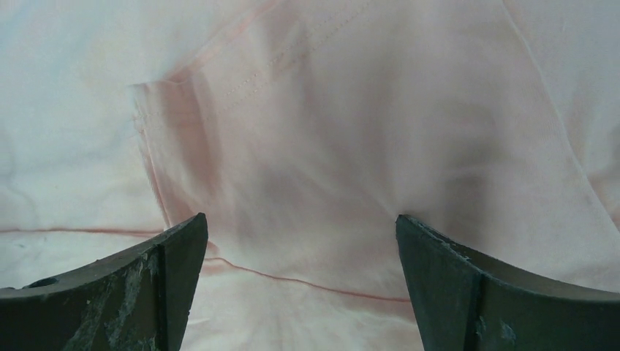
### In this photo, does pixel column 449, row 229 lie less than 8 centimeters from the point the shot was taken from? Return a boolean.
False

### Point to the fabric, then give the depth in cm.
column 329, row 146, 15.2 centimeters

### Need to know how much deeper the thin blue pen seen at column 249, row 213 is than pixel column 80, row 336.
I'd need a view that shows the thin blue pen, and this one doesn't.

